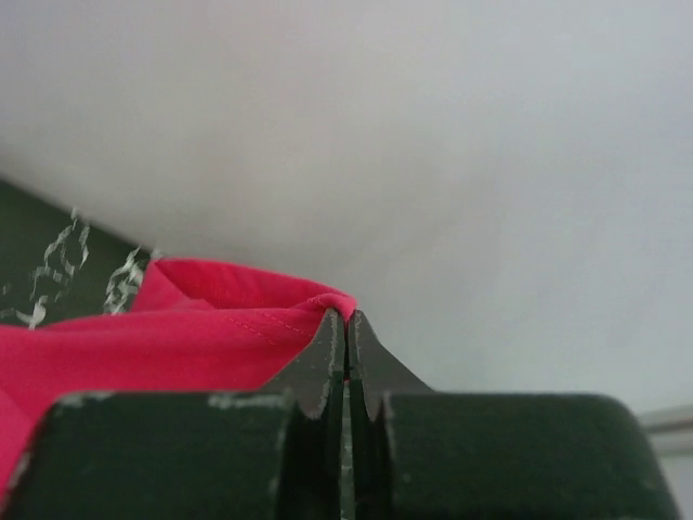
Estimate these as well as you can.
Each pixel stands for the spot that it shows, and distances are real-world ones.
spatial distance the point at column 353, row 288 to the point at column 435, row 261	2.6 inches
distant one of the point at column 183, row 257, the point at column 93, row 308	the point at column 183, row 257
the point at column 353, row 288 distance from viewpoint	12.0 inches
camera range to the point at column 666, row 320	10.8 inches
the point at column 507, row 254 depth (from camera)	9.9 inches
